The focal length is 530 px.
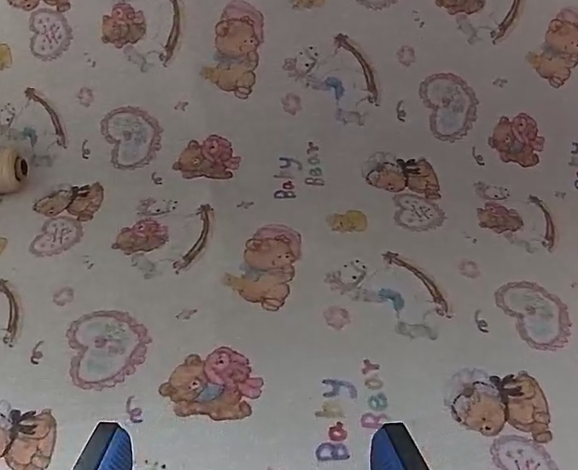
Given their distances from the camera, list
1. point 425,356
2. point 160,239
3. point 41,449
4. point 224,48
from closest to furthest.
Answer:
point 41,449 < point 425,356 < point 160,239 < point 224,48

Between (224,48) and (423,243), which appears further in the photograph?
(224,48)

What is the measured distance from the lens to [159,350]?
0.18m

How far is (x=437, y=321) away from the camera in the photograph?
0.19 m

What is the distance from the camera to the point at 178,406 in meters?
0.16

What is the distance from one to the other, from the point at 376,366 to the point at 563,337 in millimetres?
81

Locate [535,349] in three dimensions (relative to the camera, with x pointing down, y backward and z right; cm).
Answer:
(4.1, -18.2, 9.5)

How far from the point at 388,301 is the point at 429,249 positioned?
0.126 ft

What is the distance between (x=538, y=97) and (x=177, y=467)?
0.25 meters

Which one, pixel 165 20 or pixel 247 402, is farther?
pixel 165 20

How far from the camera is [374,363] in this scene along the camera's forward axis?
177 mm

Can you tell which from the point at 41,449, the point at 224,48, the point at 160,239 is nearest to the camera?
the point at 41,449

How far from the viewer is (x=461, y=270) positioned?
214mm

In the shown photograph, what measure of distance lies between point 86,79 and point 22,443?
0.19 meters

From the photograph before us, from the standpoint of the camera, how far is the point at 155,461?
146mm

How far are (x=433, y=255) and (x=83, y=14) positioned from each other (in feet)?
0.68

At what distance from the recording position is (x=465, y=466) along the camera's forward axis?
0.480 feet

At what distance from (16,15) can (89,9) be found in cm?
4.3

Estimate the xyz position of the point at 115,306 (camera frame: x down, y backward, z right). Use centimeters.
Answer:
(2.7, -19.5, -6.7)

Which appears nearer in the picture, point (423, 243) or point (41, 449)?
point (41, 449)

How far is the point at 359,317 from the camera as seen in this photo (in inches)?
7.60

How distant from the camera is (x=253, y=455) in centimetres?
14.9

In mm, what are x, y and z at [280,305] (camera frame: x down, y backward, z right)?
(27, -197, -3)
